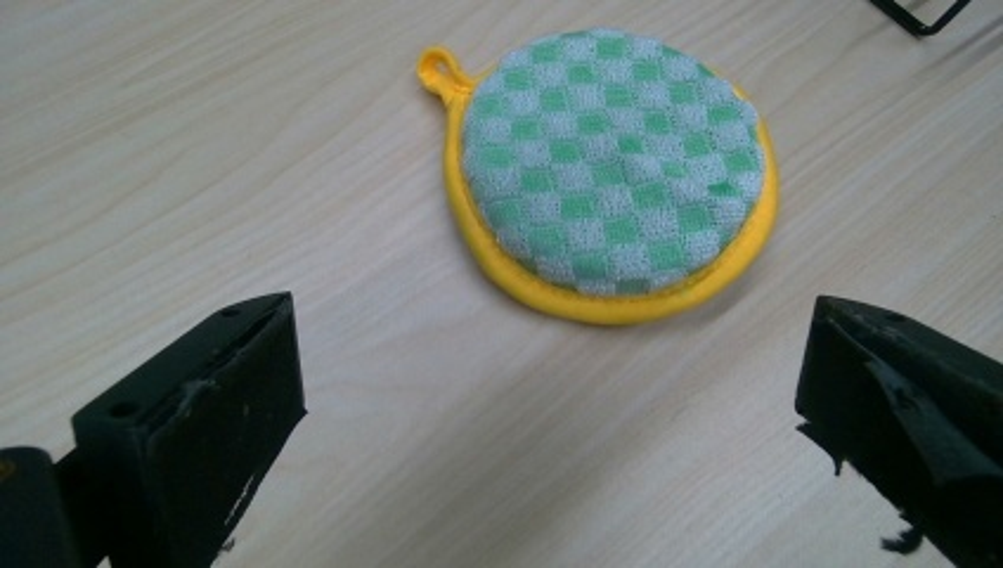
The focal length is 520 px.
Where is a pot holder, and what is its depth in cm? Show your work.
Position in the image: (609, 171)
Opposite edges: (451, 195), (773, 157)
Size in pixels = √((773 − 451)² + (195 − 157)²) = 324 px
Real size ≈ 11.6 cm
Depth = focal length × real size ÷ size in pixels = 520 × 11.6 ÷ 324 = 18.6 cm
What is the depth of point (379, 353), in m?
0.184
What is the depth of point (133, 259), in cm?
19.6
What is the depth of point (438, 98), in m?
0.222
